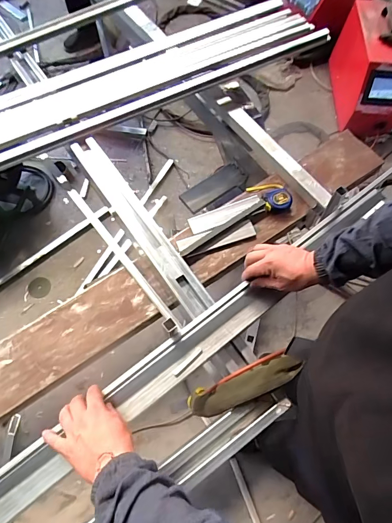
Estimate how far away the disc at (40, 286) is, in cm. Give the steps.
Edge pixels: (27, 287), (51, 287)
True span ≈ 10.5 cm
Span in the image = 51 - 27 = 24 px
Focal length ≈ 350 px
Distance from the camera = focal length × true span / span in the image = 350 × 10.5 / 24 = 153.1 cm
